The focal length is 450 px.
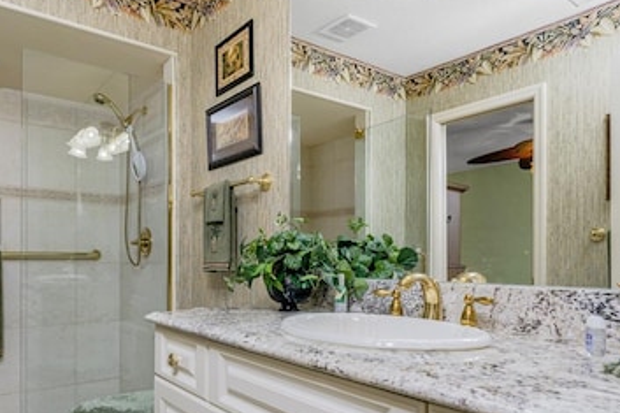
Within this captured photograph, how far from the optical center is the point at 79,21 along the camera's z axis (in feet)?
6.18

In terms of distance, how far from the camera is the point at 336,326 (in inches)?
43.5

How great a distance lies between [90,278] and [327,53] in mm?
1574

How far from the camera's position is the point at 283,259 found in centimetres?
136

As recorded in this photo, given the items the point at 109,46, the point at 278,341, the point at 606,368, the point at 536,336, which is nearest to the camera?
the point at 606,368

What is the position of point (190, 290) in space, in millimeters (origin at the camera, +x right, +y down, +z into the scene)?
(-573, 403, 2044)

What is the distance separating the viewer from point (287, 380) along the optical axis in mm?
818

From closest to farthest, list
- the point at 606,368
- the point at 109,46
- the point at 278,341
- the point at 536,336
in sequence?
the point at 606,368, the point at 278,341, the point at 536,336, the point at 109,46

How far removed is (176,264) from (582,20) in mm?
1678

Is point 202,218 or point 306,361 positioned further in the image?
point 202,218

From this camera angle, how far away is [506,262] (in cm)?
112

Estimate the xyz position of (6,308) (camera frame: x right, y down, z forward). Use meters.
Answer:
(-1.73, 0.57, 2.28)

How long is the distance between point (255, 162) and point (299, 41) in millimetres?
448

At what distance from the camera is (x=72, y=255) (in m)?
2.13

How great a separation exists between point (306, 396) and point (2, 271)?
2.28 m

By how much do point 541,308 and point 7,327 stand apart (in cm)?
260

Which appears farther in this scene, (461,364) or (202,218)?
(202,218)

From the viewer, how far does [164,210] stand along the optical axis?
2.13 metres

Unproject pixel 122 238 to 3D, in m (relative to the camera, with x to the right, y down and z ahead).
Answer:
(-1.00, 0.17, 2.25)

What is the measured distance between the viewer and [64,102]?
2191mm

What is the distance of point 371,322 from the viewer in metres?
1.16

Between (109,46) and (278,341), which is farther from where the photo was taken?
(109,46)

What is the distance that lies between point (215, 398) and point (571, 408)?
2.33 ft
